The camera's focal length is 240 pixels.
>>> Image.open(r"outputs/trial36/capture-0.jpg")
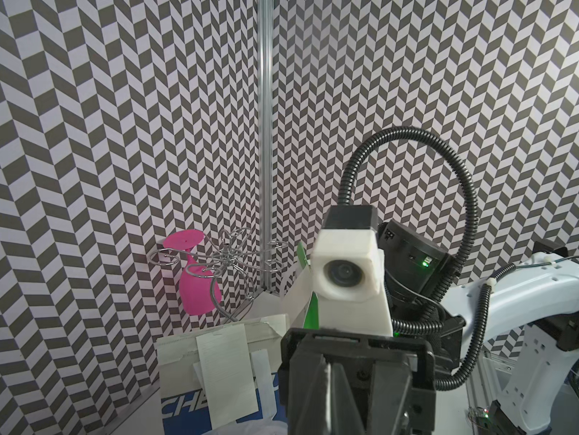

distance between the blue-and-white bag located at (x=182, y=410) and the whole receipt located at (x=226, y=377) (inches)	2.9
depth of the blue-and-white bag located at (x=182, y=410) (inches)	14.3
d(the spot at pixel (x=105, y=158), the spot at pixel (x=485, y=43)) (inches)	30.8
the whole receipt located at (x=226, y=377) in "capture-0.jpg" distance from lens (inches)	14.6
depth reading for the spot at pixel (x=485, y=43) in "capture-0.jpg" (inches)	20.0
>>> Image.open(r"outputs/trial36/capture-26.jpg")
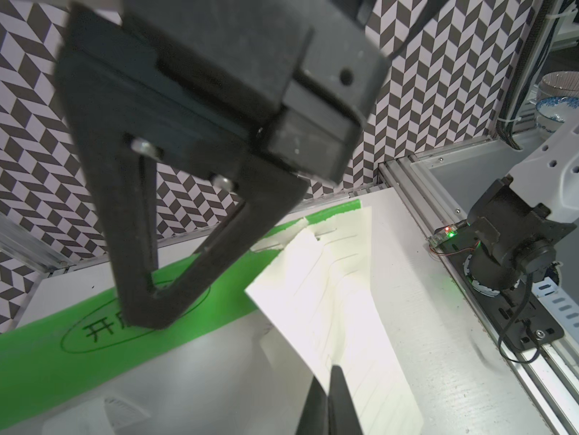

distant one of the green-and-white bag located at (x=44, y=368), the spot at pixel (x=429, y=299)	spot at pixel (x=429, y=299)
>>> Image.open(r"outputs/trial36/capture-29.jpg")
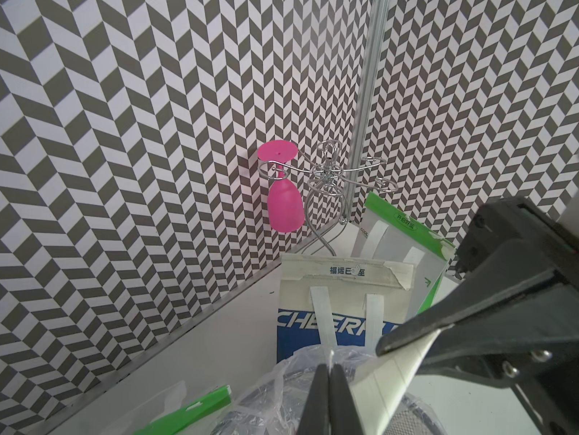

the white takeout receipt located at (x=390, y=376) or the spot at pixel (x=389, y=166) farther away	spot at pixel (x=389, y=166)
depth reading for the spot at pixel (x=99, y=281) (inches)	16.5
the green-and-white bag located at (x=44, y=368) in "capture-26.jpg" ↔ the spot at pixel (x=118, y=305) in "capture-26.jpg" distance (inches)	1.3
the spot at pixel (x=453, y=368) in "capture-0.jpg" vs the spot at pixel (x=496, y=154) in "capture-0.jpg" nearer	spot at pixel (x=453, y=368) in "capture-0.jpg"
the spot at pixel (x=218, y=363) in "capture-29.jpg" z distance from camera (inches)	19.3
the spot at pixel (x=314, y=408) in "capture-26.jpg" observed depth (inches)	2.5
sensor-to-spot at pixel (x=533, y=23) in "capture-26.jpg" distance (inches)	15.9
